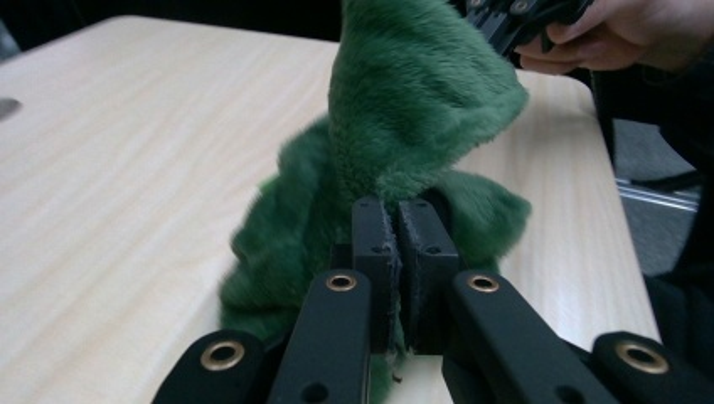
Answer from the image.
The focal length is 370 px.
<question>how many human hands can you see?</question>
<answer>there's one hand, near the top right.</answer>
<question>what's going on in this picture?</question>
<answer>a black gripper is holding a fuzzy green piece of plush or cloth over a light wood-grain table, while a person's hand holds another black device at the top right.</answer>
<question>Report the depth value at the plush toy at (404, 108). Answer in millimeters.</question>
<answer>119 millimetres</answer>
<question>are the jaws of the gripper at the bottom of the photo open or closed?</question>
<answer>closed or nearly closed</answer>
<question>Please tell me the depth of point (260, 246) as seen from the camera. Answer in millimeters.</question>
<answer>174 millimetres</answer>
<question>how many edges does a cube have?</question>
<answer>a cube has 12 edges.</answer>
